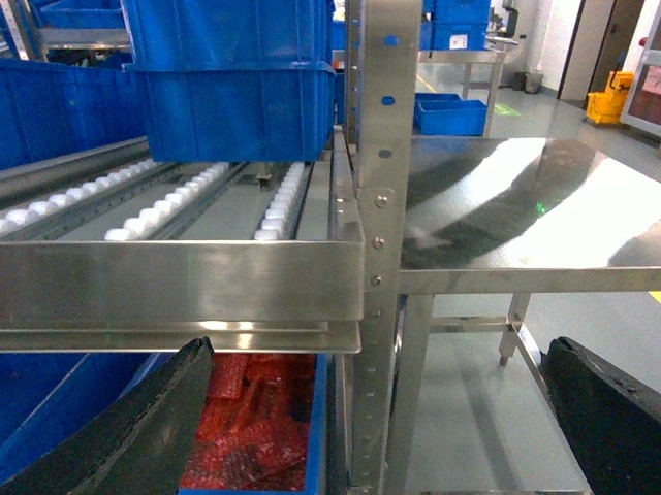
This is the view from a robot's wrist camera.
Query: Does the camera see the spot at pixel (296, 366) from a shorter distance than the spot at pixel (138, 294)?
Result: no
Query: Quick check: how far is the spot at pixel (214, 321) from the spot at pixel (377, 40), in cm? A rough figure will do. Leave out the unit.
Result: 26
Query: Give me the range from the camera to the spot at pixel (574, 429). [cm] A rough figure will do. Leave out the unit.
Result: 9
Query: Of the spot at pixel (214, 321) and the spot at pixel (558, 177), which is a longer way from the camera?
Result: spot at pixel (558, 177)
Query: The spot at pixel (377, 40) — depth, in cm? A rough figure will do. Leave out the unit.
Result: 34
Query: Please tell me the depth of the spot at pixel (64, 322) as seen from the camera. [cm] A rough figure will do. Leave out the unit.
Result: 33
